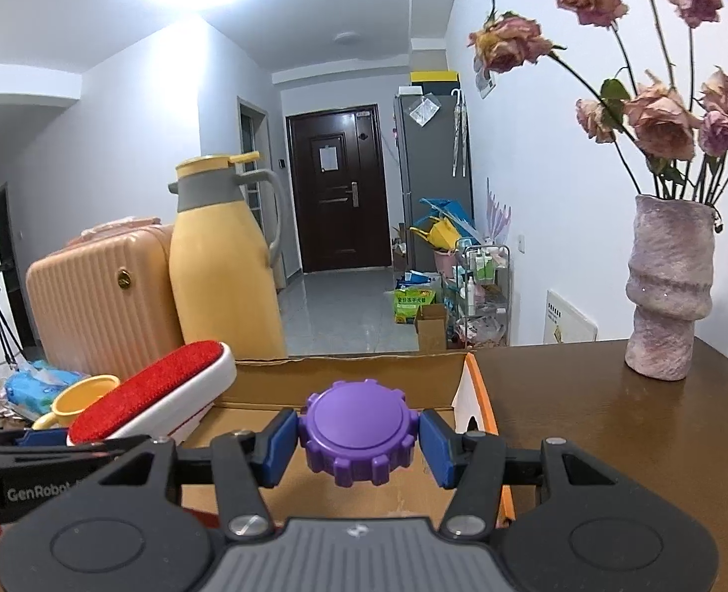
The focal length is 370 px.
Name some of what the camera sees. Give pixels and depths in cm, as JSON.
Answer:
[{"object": "brown table", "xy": [606, 419], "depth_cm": 33.2}, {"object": "purple toothed round cap", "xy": [358, 434], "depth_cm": 12.9}]

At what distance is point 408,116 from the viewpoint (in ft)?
8.89

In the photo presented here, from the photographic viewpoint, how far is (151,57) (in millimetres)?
2229

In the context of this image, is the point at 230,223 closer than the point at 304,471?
No

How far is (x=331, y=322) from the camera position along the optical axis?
3.14 m

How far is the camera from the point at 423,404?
0.40 meters

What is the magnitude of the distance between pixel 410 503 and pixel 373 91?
187.79 inches

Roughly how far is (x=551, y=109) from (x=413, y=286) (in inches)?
72.12

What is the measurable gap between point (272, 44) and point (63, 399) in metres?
4.02

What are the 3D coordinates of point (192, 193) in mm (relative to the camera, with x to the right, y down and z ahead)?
(-213, -132, 417)

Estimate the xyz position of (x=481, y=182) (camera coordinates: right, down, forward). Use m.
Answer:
(0.825, -0.815, 2.453)

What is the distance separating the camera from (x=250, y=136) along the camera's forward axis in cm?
374.1

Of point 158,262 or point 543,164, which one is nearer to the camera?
point 158,262

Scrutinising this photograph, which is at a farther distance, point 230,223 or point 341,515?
point 230,223

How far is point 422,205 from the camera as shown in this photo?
2.83m

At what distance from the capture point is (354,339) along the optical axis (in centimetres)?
273.4

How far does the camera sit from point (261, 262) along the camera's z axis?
457mm

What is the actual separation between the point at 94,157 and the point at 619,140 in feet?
11.84
